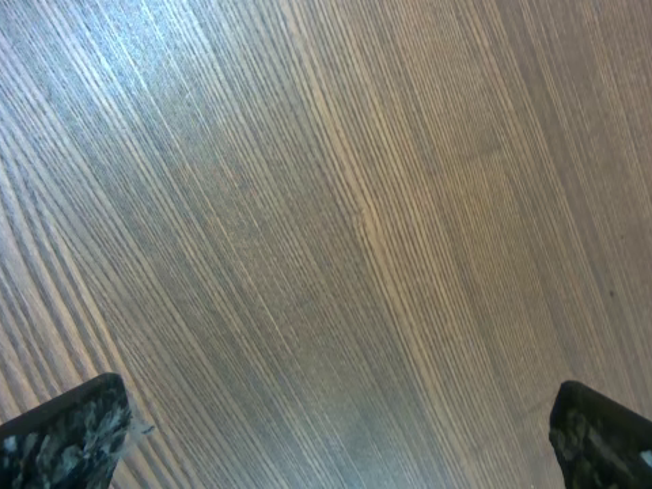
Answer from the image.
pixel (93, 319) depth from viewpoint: 19.3 centimeters
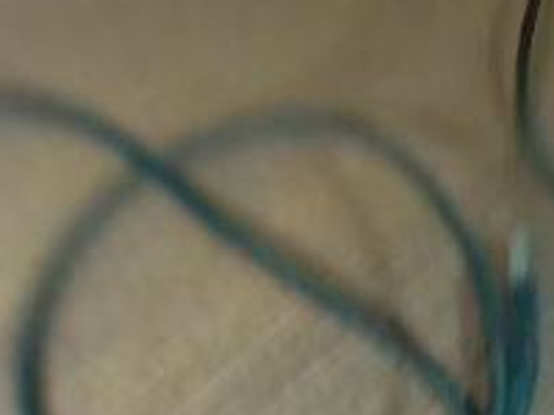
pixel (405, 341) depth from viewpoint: 22.9 centimeters
